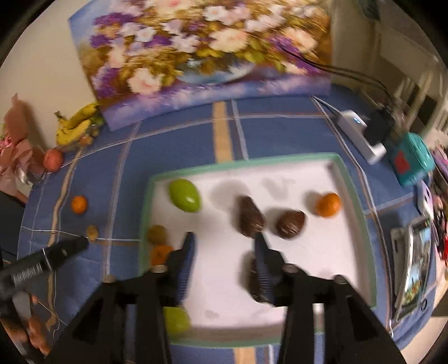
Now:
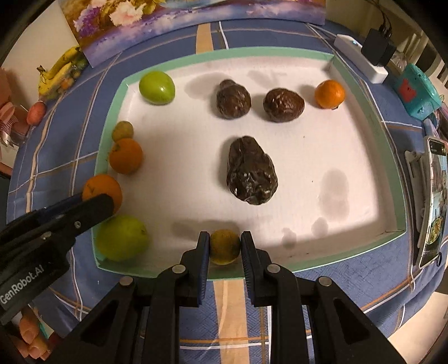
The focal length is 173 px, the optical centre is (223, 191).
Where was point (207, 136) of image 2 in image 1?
[230, 249]
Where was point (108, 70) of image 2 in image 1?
[128, 144]
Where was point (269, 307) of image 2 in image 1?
[271, 360]
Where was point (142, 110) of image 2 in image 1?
[173, 213]
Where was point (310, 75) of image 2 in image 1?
[314, 178]
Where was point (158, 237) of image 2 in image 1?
[193, 319]
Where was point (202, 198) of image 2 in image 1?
[227, 296]
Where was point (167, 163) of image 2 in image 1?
[198, 268]
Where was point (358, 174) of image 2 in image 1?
[344, 269]
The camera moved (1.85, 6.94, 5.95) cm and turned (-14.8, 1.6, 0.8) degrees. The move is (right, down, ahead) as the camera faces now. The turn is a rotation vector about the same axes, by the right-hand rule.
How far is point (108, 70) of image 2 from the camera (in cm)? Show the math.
In image 1: (128, 144)
Lens distortion: too large to triangulate
Depth ≈ 23.0 cm
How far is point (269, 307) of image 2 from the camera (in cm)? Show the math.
In image 1: (271, 360)
Lens distortion: too large to triangulate
Depth ≈ 11.8 cm
